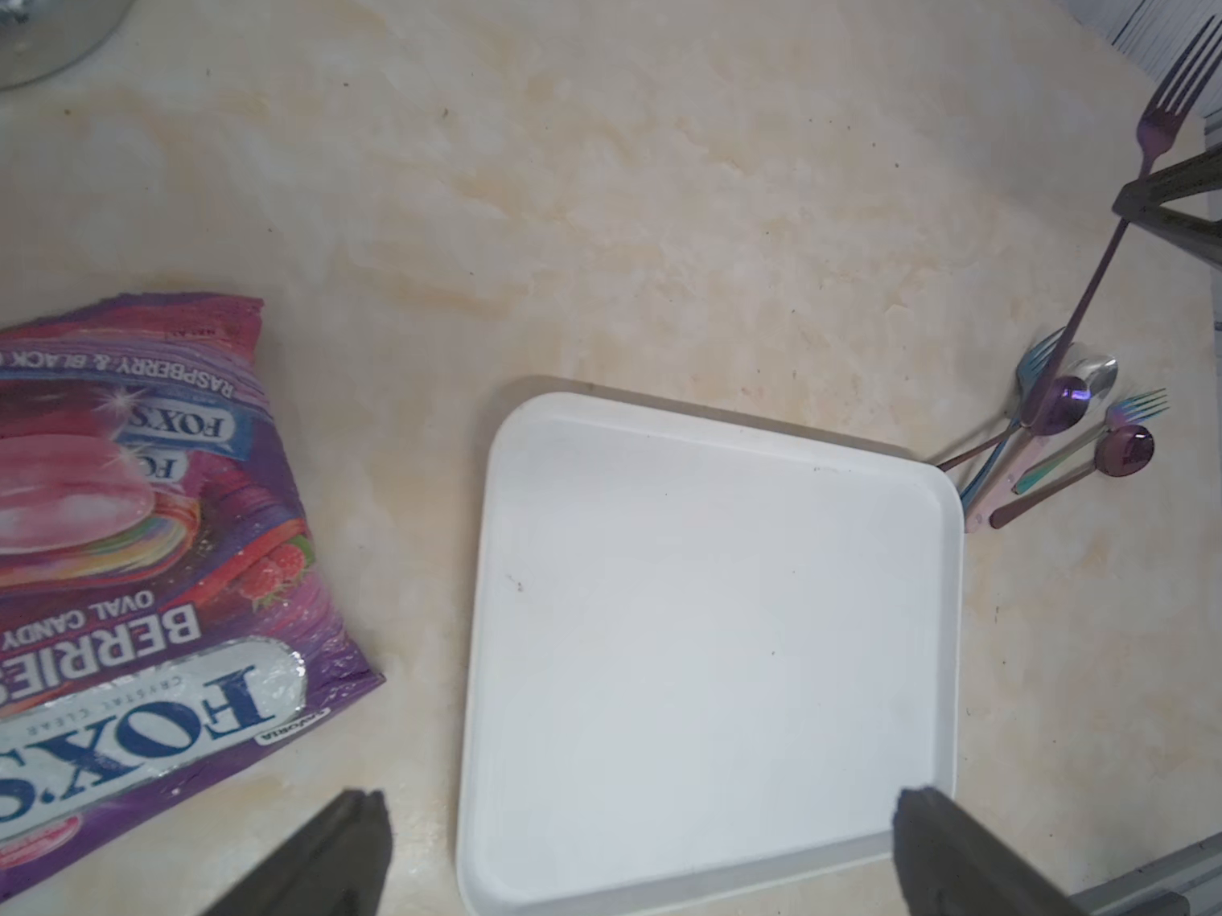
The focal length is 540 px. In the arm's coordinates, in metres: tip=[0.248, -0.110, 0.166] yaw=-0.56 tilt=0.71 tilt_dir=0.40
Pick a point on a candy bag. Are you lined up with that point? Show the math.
Candy bag: at (92, 638)
Going straight down, the gripper lands at: (464, 656)
Error right in the image ≈ -0.114 m
Error up in the image ≈ 0.018 m
Image right, in the arm's axes = (cos(yaw), sin(yaw)) = (cos(-0.56), sin(-0.56)) = (0.847, -0.531)
Image up, in the arm's axes = (-sin(yaw), cos(yaw)) = (0.531, 0.847)
Move = error right * image right + error up * image up = -0.114 * (0.847, -0.531) + 0.018 * (0.531, 0.847) = (-0.087, 0.076) m
Goal = tip + move = (0.248, -0.110) + (-0.087, 0.076) = (0.161, -0.034) m
Distance to move = sqrt((-0.087)^2 + 0.076^2) = 0.116 m
Lined up (within 0.02 m)? 0.116 >= 0.02, so no
